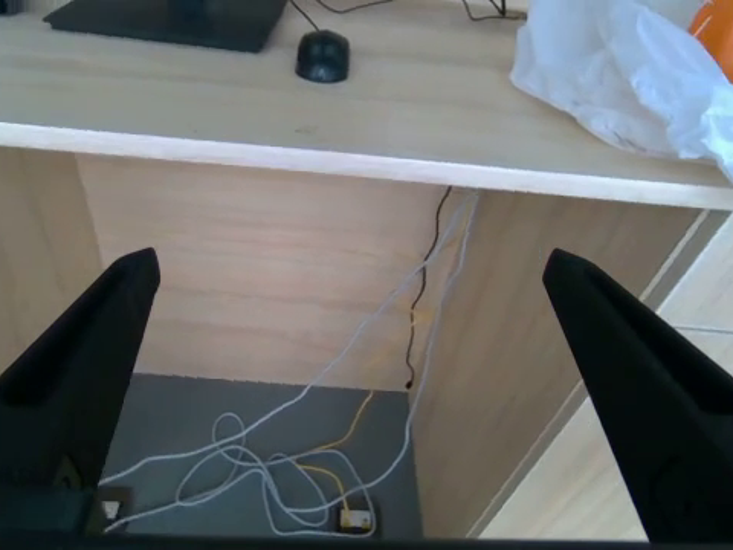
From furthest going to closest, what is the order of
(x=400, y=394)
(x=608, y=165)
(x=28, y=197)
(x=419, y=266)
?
(x=400, y=394) > (x=419, y=266) > (x=28, y=197) > (x=608, y=165)

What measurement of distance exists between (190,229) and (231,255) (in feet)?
0.324

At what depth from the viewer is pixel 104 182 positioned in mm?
884

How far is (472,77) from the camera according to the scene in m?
0.523

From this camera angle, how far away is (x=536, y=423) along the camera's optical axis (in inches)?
27.31

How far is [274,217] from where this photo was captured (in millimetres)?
963

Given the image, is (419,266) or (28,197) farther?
(419,266)

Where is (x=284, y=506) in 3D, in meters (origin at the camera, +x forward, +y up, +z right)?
(1.100, -0.515, -0.183)

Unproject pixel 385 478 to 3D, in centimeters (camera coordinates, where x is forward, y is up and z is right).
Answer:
(117.4, -47.4, 4.2)

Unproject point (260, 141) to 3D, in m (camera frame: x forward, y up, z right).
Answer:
(0.357, 0.096, -0.077)

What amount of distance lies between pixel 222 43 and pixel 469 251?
0.605 metres

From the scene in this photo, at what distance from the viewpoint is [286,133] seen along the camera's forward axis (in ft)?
1.220

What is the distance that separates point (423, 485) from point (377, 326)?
1.204 ft

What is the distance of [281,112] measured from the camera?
0.401 meters

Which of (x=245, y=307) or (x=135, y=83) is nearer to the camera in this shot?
(x=135, y=83)

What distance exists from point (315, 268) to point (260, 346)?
0.290m

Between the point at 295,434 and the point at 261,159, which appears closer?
the point at 261,159

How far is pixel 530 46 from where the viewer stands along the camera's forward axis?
1.614 feet

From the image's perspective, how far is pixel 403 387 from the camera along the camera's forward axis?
1345 mm

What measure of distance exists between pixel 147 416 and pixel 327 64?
1.032m

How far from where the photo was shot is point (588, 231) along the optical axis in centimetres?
60.9

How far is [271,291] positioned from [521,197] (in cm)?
56.1

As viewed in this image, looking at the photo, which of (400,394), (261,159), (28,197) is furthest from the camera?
(400,394)
